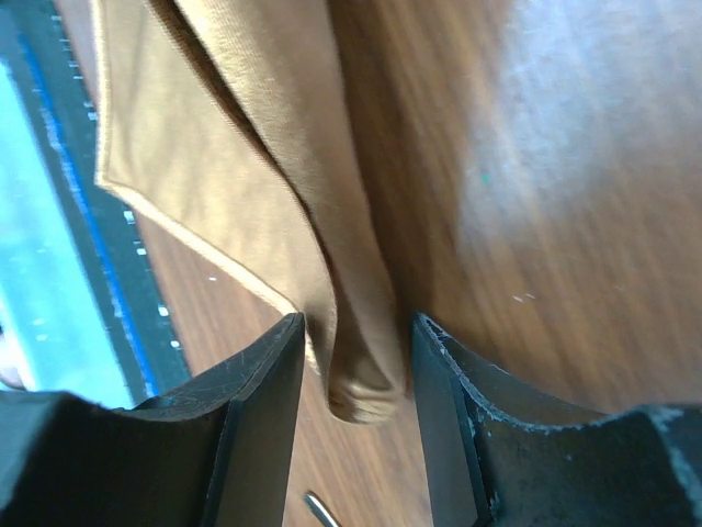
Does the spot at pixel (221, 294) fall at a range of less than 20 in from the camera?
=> yes
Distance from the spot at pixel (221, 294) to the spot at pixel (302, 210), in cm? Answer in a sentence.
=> In the real scene, the spot at pixel (302, 210) and the spot at pixel (221, 294) are separated by 13 cm, point to point.
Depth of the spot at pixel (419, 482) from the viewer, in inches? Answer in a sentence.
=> The spot at pixel (419, 482) has a depth from the camera of 7 in.
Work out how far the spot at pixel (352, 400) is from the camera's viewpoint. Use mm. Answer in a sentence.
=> The range from the camera to the spot at pixel (352, 400) is 159 mm.
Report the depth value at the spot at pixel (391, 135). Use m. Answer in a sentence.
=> From the viewpoint of this photo, the spot at pixel (391, 135) is 0.14 m away.
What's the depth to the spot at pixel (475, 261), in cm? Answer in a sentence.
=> The spot at pixel (475, 261) is at a depth of 13 cm.
